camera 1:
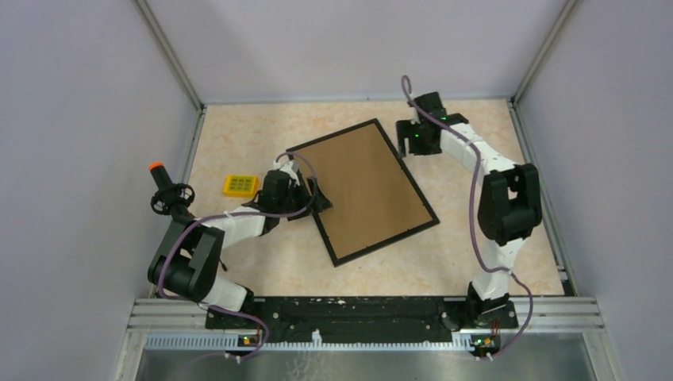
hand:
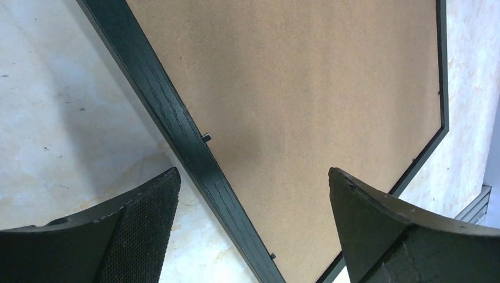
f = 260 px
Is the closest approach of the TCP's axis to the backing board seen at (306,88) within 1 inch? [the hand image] no
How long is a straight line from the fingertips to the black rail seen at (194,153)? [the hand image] 1.5 inches
